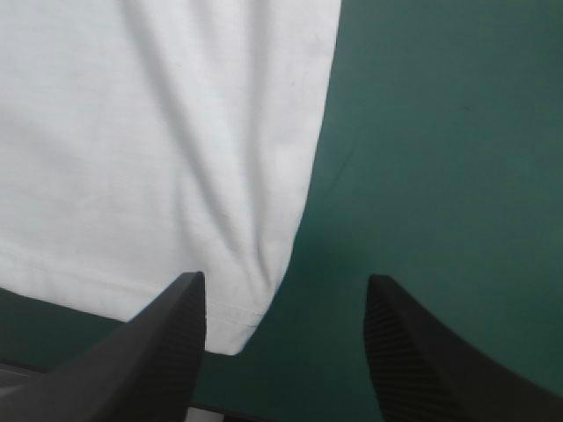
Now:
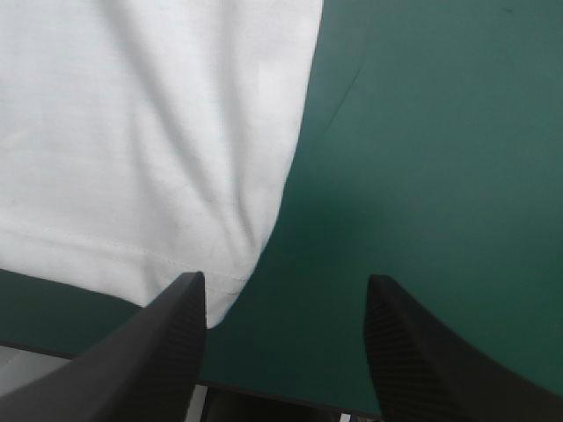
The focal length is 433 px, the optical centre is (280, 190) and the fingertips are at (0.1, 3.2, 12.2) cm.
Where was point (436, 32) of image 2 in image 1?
[412, 124]
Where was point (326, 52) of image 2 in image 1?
[327, 137]
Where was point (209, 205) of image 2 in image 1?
[234, 253]
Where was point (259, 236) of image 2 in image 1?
[274, 278]
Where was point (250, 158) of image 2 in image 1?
[268, 216]
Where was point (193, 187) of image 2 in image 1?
[222, 239]
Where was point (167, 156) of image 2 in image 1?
[203, 214]
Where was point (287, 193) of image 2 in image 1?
[297, 244]
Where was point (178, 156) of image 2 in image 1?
[211, 214]
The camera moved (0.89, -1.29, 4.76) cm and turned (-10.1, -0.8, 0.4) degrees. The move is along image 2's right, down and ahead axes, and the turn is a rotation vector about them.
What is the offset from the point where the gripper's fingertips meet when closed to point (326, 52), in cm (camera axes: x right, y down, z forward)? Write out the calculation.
Same point in image 1: (327, 137)
Lens distortion: small
Corrected for the turn = (327, 137) rotated by (10.1, 0.8, -0.4) degrees = (334, 56)
Disparity in x = 334 − 326 = 8 px, too small to triangulate
Estimated depth ≈ 17.0 cm
Right of the camera = (x − centre x) × depth / focal length = (326 − 280) × 17.0 / 433 = 1.8 cm
Down from the camera = (y − centre y) × depth / focal length = (52 − 190) × 17.0 / 433 = -5.4 cm
From the fingertips = (right, down, depth) − fingertips = (1.8, -5.4, 17.0) − (0.1, 3.2, 12.2) = (1.7, -8.6, 4.8) cm
Between the fingers? no
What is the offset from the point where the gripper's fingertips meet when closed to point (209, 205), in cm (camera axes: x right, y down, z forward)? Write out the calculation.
Same point in image 1: (234, 253)
Lens distortion: small
Corrected for the turn = (234, 253) rotated by (10.1, 0.8, -0.4) degrees = (241, 176)
Disparity in x = 241 − 209 = 32 px
Pixels from centre = 241 − 280 = -39 px
Depth = (focal length × move right − pixels from centre × move ahead) / disparity = (433 × 0.89 − (-39) × 4.76) / 32 = (385.37 − (-185.64)) / 32 = 571.01 / 32 = 17.8 cm
Right of the camera = (x − centre x) × depth / focal length = (209 − 280) × 17.8 / 433 = -2.9 cm
Down from the camera = (y − centre y) × depth / focal length = (205 − 190) × 17.8 / 433 = 0.6 cm
From the fingertips = (right, down, depth) − fingertips = (-2.9, 0.6, 17.8) − (0.1, 3.2, 12.2) = (-3.0, -2.6, 5.6) cm
Between the fingers? no
